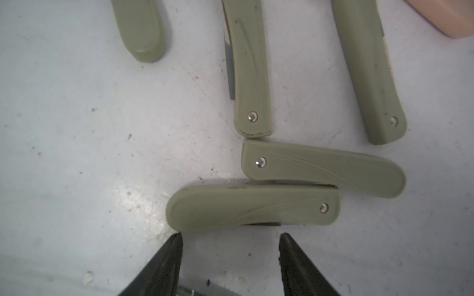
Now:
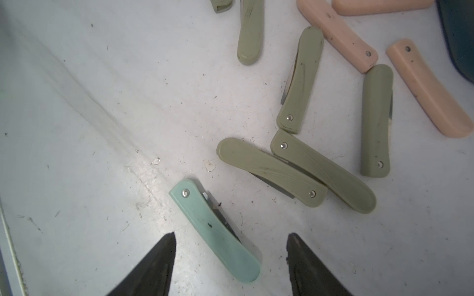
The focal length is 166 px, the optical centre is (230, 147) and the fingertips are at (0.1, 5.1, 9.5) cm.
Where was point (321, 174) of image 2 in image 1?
[324, 176]
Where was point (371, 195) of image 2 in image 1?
[398, 172]
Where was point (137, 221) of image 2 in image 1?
out of view
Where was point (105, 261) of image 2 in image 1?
out of view
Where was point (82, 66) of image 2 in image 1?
out of view
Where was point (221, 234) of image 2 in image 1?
out of view
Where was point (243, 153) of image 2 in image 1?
[207, 205]
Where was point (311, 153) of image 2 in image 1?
[301, 154]
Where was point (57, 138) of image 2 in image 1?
out of view
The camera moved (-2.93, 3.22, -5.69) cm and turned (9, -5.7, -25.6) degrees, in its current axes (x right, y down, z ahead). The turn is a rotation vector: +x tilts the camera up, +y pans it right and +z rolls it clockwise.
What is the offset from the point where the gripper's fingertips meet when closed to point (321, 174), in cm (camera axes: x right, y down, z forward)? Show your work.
Match in image 1: (324, 176)
Lens distortion: small
With the camera's turn undone = (324, 176) rotated by (-9, 5.7, 25.6) degrees = (322, 253)
Parallax in y = 253 - 174 = 79 px
Pixels from centre = 253 - 147 = 106 px
Depth = (focal length * move down - pixels from centre * move ahead) / parallax = (166 * 3.22 - 106 * (-5.69)) / 79 = (534.52 - (-603.14)) / 79 = 1137.66 / 79 = 14.4 cm
Right of the camera = (x - centre x) * depth / focal length = (321 - 230) * 14.4 / 166 = 7.9 cm
Down from the camera = (y - centre y) * depth / focal length = (174 - 147) * 14.4 / 166 = 2.3 cm
From the fingertips = (right, down, depth) - fingertips = (7.9, 2.3, 14.4) - (0.1, 5.1, 9.5) = (7.8, -2.8, 4.9) cm
Is that point where the fingertips would close? no
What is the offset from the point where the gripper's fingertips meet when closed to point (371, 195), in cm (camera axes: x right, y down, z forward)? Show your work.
Match in image 1: (398, 172)
Lens distortion: small
With the camera's turn undone = (398, 172) rotated by (-9, 5.7, 25.6) degrees = (410, 293)
Parallax in y = 293 - 195 = 98 px
Pixels from centre = 293 - 147 = 146 px
Depth = (focal length * move down - pixels from centre * move ahead) / parallax = (166 * 3.22 - 146 * (-5.69)) / 98 = (534.52 - (-830.74)) / 98 = 1365.26 / 98 = 13.9 cm
Right of the camera: about 11.8 cm
Down from the camera: about 3.8 cm
From the fingertips = (right, down, depth) - fingertips = (11.8, 3.8, 13.9) - (0.1, 5.1, 9.5) = (11.7, -1.3, 4.4) cm
Is that point where the fingertips would close? no
